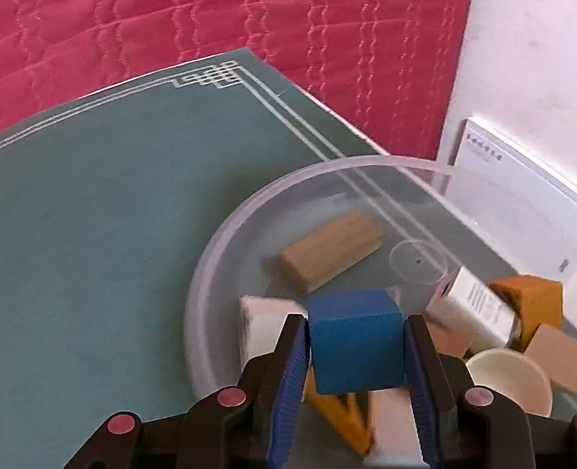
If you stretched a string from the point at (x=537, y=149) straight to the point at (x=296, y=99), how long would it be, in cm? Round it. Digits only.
59

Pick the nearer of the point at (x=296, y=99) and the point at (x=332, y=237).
point at (x=332, y=237)

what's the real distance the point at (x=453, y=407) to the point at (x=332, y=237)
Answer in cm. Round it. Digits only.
16

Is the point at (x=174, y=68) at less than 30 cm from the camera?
no

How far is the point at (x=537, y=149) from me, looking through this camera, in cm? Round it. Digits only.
66

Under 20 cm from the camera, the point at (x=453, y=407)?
yes

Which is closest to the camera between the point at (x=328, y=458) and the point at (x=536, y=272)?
point at (x=328, y=458)

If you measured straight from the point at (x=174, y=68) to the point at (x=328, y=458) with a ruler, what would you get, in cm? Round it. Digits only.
45

